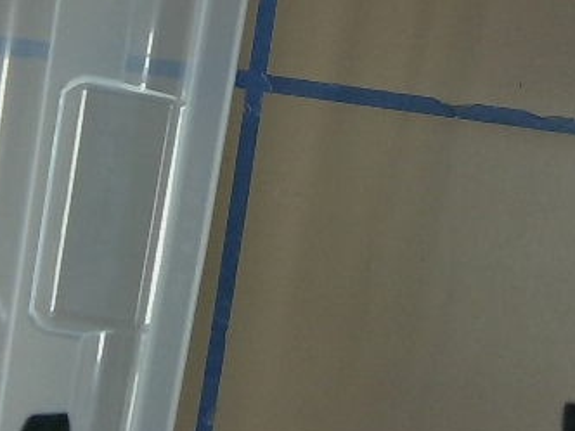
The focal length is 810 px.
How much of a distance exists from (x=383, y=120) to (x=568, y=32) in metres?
0.116

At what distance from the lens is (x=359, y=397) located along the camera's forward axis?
49.6 cm

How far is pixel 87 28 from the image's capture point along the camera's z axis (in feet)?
1.407

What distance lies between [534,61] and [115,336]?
287mm

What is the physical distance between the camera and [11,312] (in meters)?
0.463

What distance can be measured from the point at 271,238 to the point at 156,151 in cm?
8.2

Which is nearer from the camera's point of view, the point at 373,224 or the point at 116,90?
the point at 116,90

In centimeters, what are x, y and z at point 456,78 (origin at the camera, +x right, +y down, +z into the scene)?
(9.6, -7.8, 45.6)

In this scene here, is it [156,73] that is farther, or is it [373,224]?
[373,224]

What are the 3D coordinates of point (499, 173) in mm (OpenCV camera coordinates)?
(122, -24, 471)

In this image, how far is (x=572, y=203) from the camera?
480 mm

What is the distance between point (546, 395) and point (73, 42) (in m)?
0.349

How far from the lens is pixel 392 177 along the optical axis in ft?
1.528

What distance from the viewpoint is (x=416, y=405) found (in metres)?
0.501

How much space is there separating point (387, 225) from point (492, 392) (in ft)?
0.406

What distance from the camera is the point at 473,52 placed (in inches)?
17.83

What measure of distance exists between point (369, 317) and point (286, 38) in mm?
171

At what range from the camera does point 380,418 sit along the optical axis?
0.501 m

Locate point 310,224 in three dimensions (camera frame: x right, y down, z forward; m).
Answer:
(0.013, 0.005, 0.468)

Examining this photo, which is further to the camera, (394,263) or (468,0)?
(394,263)

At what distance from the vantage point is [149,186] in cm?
45.3
